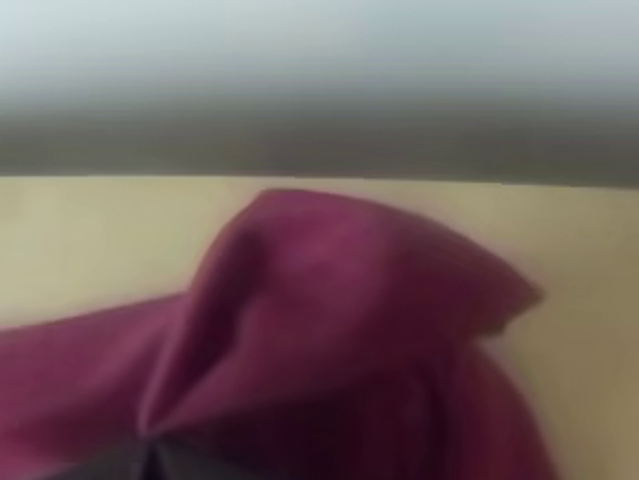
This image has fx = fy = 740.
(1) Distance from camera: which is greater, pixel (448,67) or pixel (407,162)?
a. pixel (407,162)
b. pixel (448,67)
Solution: a
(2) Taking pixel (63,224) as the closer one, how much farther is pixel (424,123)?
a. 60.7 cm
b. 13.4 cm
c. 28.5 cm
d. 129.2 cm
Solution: b
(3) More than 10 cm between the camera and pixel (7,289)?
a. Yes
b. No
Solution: a
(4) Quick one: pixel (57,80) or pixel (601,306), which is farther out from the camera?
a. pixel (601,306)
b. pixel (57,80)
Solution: b
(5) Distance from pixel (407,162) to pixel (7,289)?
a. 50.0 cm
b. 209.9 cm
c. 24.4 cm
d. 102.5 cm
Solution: c
